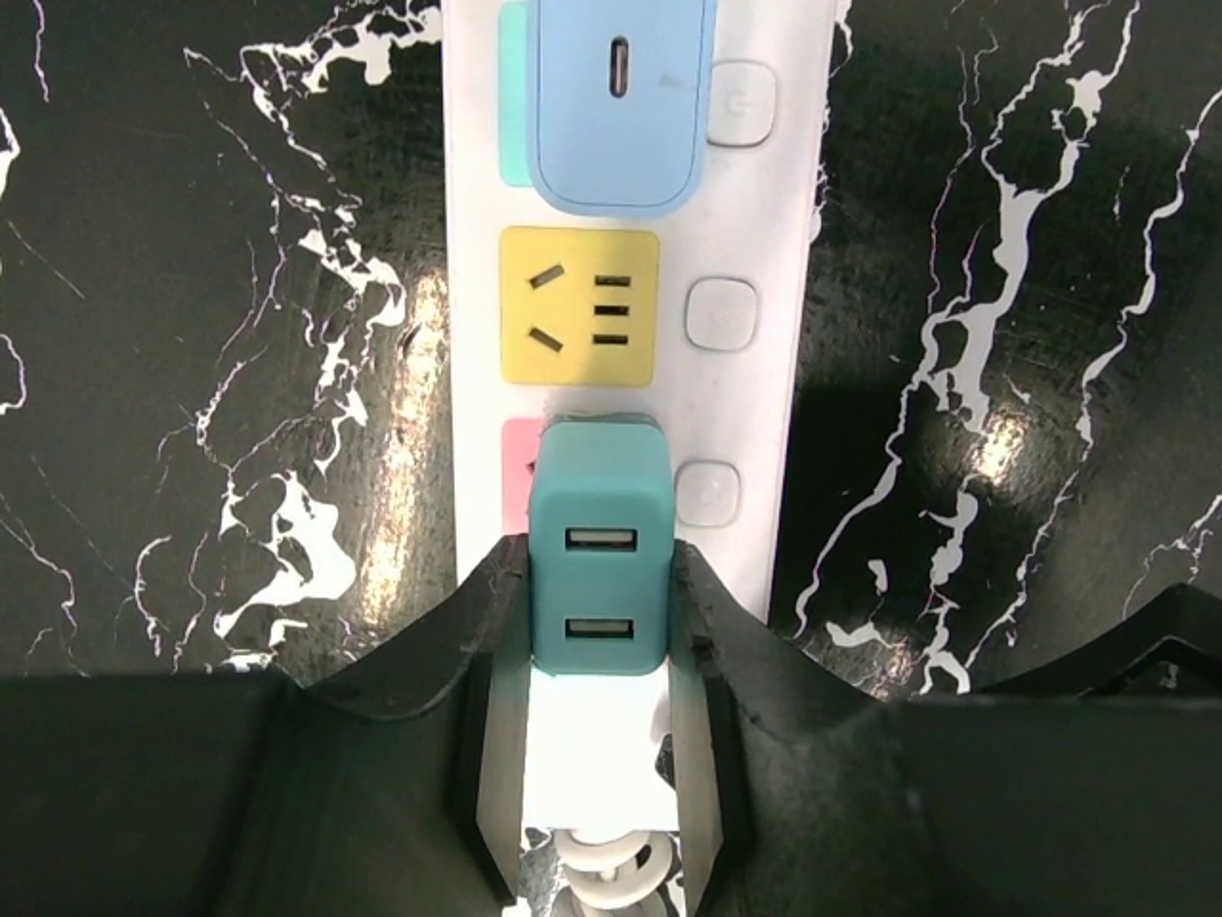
<question>Reading the picture downward from its upper edge, which comes last, the teal plug or the blue adapter?</question>
<answer>the teal plug</answer>
<question>If the image is covered over from the top downward, is the pink outlet hidden before the blue adapter?</question>
<answer>no</answer>
